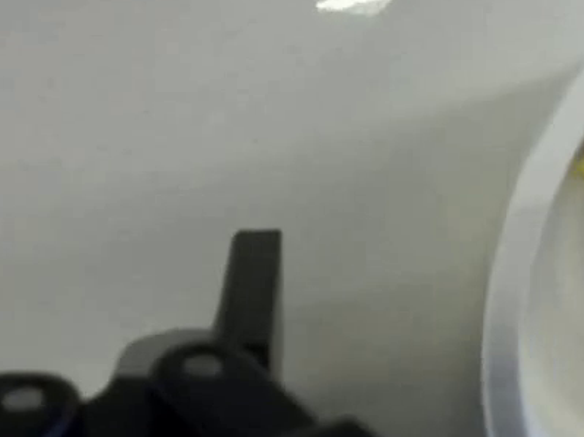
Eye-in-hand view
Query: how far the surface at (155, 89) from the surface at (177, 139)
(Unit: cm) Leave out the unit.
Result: 1.1
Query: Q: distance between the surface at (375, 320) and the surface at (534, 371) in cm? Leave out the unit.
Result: 3.9
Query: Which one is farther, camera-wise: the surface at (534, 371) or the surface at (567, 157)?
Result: surface at (534, 371)
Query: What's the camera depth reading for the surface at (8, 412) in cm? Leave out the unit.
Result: 11.2
